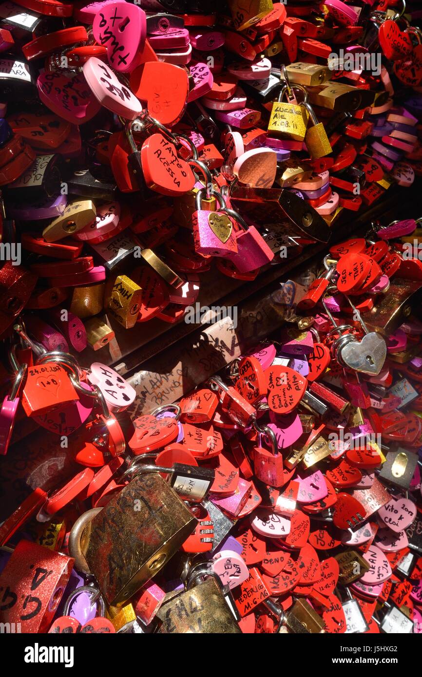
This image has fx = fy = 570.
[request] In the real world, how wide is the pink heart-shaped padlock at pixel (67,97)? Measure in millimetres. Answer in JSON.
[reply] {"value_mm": 39}
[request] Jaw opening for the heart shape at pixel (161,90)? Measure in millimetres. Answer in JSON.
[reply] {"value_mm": 39}
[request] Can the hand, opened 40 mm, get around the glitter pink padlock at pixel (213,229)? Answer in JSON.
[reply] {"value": true}
